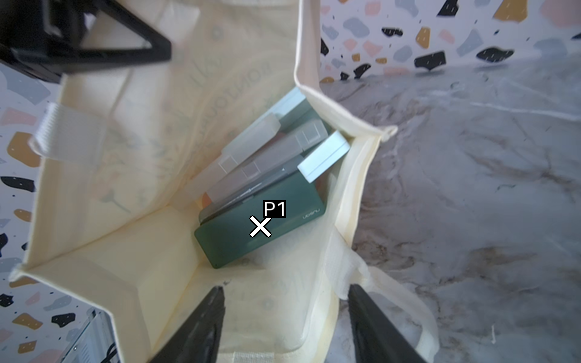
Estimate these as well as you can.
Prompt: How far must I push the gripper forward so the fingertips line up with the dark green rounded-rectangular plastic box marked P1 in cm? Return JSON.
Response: {"answer_cm": 16.3}

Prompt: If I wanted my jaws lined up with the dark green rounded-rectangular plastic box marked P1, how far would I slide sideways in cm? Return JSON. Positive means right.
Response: {"right_cm": -3.7}

